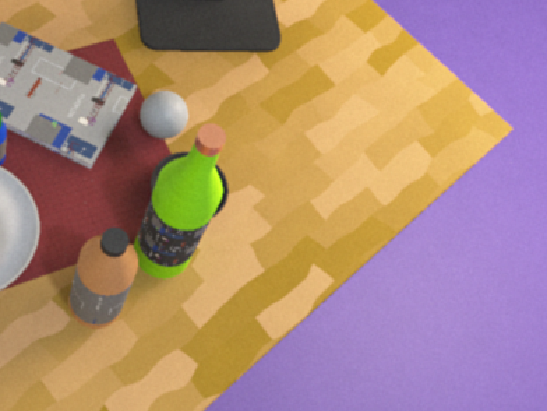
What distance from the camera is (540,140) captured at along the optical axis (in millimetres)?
2471

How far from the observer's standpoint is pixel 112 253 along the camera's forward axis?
0.984 metres

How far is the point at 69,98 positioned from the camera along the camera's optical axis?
49.57 inches

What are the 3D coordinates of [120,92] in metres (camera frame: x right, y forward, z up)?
(-0.215, 1.287, 0.159)

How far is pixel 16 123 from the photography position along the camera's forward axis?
1.219m

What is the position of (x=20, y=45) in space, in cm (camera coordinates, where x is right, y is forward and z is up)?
(-35.9, 127.5, 22.7)

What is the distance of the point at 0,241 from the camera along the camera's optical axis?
1145 mm

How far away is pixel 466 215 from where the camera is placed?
90.56 inches

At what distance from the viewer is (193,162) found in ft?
3.220

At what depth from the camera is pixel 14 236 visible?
1140 mm

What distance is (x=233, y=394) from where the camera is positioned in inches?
76.15
